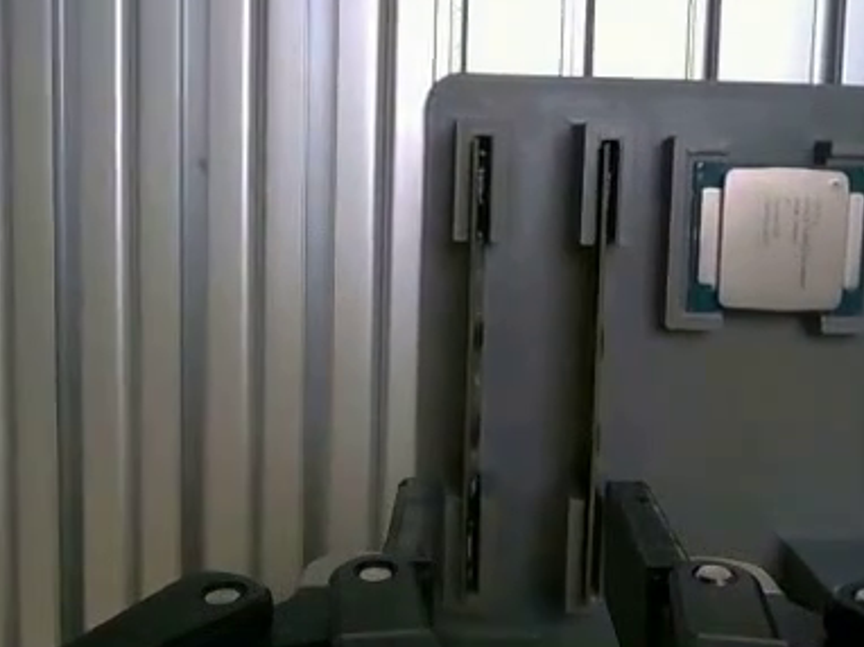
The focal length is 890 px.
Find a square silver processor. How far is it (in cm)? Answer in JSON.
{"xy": [781, 216], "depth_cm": 26.1}
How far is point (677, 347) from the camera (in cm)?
27.7
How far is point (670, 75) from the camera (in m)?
0.278
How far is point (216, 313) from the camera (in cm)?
28.1
